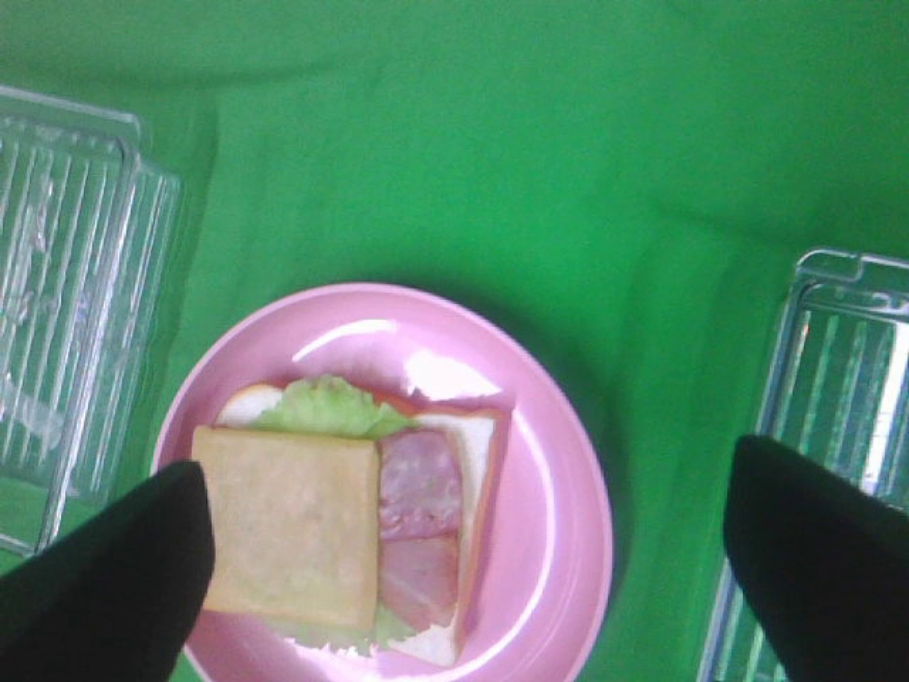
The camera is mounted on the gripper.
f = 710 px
If an object sitting exactly at the photo's centre swapped places with the cheese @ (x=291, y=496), which way would that object move, right or left?
left
When the cheese is dragged toward the photo's centre, which side of it leads, left or right?
right
